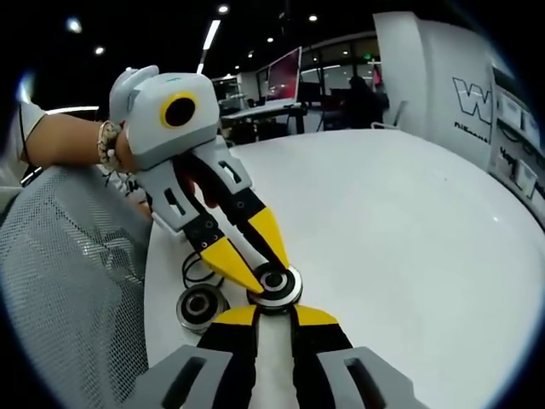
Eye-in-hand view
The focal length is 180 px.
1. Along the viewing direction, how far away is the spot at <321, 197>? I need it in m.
0.241 meters
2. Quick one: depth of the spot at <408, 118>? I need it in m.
1.214 meters
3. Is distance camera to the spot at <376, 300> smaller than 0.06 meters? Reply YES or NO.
NO
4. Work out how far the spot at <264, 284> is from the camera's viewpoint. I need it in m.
0.126 meters
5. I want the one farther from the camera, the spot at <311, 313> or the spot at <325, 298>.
The spot at <325, 298>
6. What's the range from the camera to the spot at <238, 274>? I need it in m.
0.113 meters
